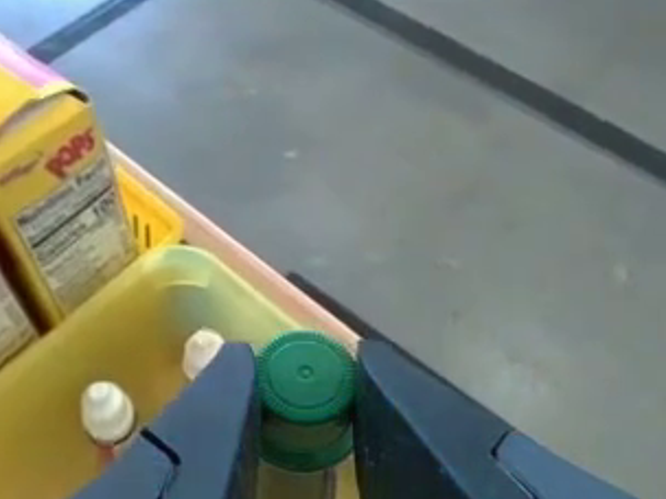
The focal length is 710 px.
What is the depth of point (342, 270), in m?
1.311
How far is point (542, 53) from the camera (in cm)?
162.6
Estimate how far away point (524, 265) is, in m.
1.302
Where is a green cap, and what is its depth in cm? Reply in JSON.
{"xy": [305, 362], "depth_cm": 10.2}
